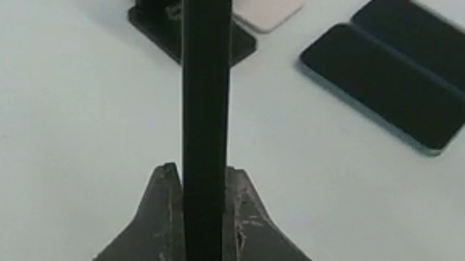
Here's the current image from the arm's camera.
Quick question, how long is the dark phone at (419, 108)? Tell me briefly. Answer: It's about 14.6 cm long.
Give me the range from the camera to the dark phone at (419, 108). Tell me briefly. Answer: I'd say 53.5 cm.
